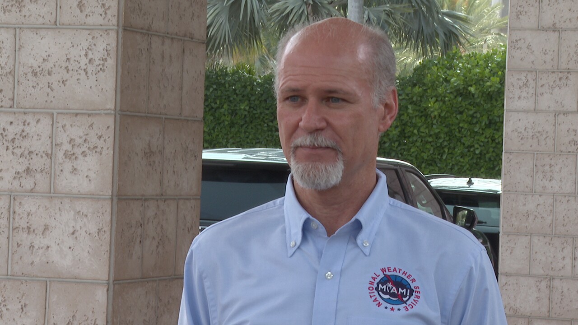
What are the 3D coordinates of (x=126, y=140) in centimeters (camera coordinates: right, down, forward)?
(-71, -10, 369)

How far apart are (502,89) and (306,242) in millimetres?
13396

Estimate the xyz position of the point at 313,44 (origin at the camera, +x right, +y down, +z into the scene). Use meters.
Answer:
(0.06, -0.31, 2.23)

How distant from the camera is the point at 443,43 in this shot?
20312 millimetres

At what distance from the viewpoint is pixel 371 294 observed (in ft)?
6.72

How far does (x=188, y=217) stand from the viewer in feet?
13.2

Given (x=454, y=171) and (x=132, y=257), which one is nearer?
(x=132, y=257)

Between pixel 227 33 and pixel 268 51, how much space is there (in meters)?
15.5

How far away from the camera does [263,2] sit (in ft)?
63.8

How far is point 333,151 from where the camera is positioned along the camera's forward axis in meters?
2.19

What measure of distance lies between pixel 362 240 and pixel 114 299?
1806 mm

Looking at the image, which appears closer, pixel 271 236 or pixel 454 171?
pixel 271 236

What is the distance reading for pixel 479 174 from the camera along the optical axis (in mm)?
15117

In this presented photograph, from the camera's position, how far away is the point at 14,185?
3.71 meters

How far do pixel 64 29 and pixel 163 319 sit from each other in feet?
4.49

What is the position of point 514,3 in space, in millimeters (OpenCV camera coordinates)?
(1696, -1196, 6383)

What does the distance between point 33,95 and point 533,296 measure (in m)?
4.11

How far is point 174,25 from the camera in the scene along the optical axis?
3965 millimetres

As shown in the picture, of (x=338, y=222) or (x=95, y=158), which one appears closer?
(x=338, y=222)

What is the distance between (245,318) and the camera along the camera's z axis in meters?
2.11

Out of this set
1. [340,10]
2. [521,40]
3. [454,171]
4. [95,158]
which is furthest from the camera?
[340,10]

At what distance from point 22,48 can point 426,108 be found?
12.3 meters

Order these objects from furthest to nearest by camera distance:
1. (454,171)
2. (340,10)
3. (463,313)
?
(340,10) → (454,171) → (463,313)
